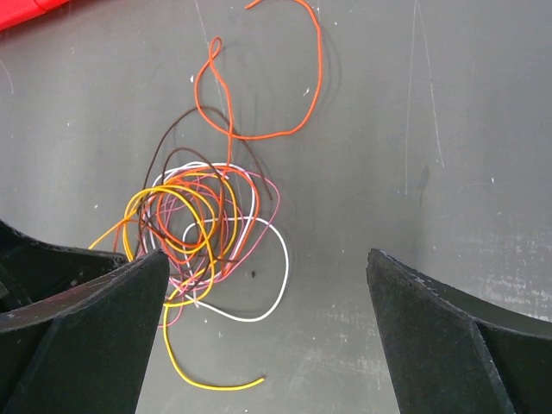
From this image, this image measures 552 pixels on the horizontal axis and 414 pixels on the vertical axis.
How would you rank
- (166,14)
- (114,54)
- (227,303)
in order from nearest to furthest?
(227,303) < (166,14) < (114,54)

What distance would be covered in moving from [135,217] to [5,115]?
27.1 centimetres

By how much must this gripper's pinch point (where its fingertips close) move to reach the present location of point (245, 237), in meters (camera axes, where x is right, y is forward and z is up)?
(-0.020, 0.115, -0.001)

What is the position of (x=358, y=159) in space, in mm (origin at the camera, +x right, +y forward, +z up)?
(57, 235, 35)

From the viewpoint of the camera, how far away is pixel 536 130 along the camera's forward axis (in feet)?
0.636

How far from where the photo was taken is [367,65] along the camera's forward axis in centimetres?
23.9

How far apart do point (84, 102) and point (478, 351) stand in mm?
414

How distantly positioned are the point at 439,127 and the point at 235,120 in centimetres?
15.5

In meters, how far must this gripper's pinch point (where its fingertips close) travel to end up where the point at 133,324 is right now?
0.061

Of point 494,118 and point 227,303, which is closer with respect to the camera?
point 494,118

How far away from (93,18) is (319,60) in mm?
280

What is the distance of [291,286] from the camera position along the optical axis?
247mm

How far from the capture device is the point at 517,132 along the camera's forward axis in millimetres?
197

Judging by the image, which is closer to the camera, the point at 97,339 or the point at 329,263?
the point at 97,339

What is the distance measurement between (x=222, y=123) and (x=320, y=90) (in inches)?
3.41

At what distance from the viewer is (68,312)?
78 millimetres

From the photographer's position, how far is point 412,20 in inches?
9.01

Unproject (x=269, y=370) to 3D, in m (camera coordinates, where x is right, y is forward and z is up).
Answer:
(-0.005, 0.249, -0.119)

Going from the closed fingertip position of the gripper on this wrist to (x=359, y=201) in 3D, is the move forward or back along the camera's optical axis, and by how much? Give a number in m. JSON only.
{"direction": "forward", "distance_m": 0.084}

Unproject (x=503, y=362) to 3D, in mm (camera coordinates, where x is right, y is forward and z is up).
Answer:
(43, 63, -29)

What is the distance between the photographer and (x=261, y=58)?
276 mm

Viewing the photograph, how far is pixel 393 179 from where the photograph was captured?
224 millimetres

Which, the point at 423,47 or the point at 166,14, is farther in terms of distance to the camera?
the point at 166,14

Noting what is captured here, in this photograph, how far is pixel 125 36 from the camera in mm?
346

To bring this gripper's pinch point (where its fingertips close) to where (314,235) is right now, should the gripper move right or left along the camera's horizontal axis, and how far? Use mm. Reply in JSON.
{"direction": "right", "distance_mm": 31}

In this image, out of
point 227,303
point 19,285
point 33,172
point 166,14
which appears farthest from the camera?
point 33,172
